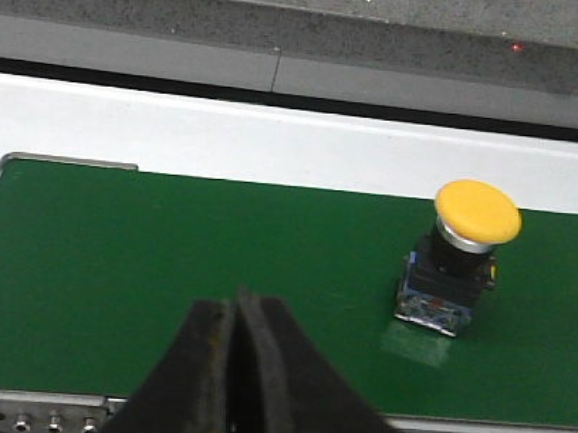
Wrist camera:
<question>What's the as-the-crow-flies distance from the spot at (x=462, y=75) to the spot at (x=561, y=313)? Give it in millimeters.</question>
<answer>Roughly 263 millimeters.</answer>
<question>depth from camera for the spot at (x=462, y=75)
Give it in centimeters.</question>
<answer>Roughly 59.8 centimeters.</answer>
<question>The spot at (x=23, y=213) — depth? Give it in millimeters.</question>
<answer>Roughly 369 millimeters.</answer>
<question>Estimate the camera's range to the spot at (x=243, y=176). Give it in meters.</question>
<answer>Roughly 0.536 meters.</answer>
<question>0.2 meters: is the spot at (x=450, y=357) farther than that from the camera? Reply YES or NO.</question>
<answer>YES.</answer>
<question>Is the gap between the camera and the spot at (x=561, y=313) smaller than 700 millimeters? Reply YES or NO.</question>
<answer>YES.</answer>
